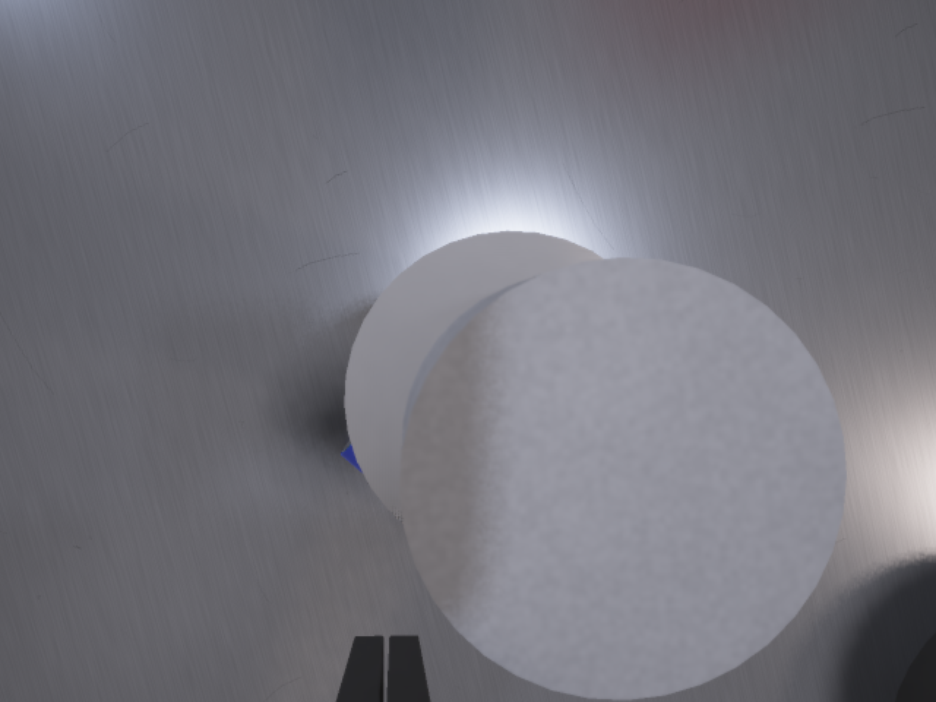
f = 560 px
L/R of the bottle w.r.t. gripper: Right
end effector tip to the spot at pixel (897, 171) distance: 20.1 centimetres
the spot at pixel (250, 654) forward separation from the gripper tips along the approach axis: 7.5 centimetres
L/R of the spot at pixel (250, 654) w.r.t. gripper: Left
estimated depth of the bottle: 3.7 centimetres
